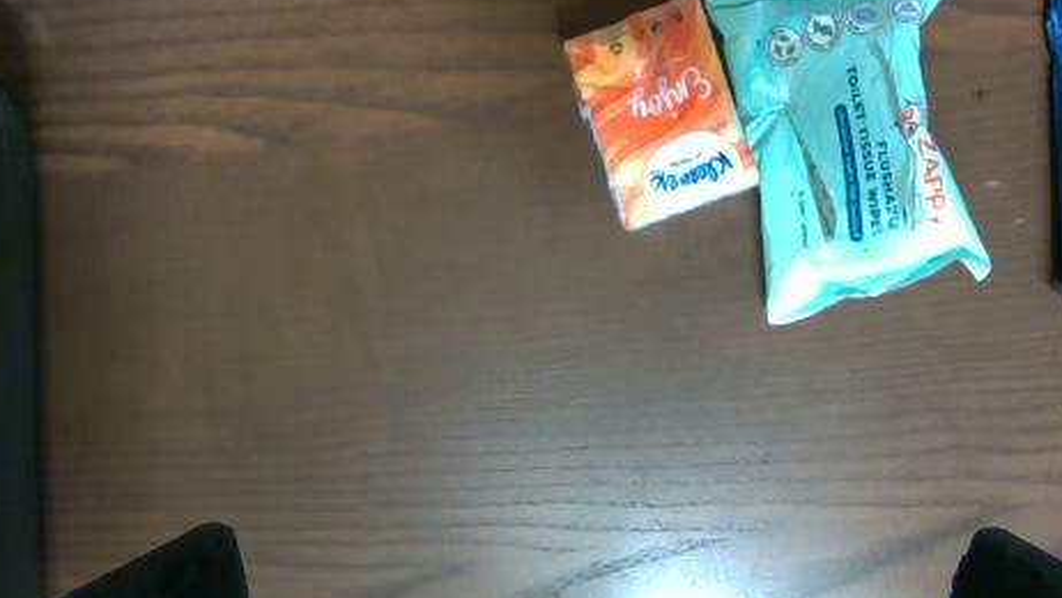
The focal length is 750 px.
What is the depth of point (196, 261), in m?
0.32
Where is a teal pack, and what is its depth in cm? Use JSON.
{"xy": [867, 221], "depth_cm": 25.8}
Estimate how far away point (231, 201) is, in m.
0.31
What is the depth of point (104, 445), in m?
0.32
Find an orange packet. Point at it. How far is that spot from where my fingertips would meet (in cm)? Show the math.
Where the fingertips would meet: pixel (587, 570), depth ≈ 9.5 cm
Orange packet: pixel (658, 106), depth ≈ 27.1 cm
Forward = object depth - fingertip depth = 27.1 - 9.5 = 17.6 cm
Right of the fingertips ≈ 2.4 cm
Down from the fingertips ≈ -10.6 cm
Total distance = √(forward² + right² + down²) = √(17.6² + 2.4² + (-10.6)²) = 20.7 cm
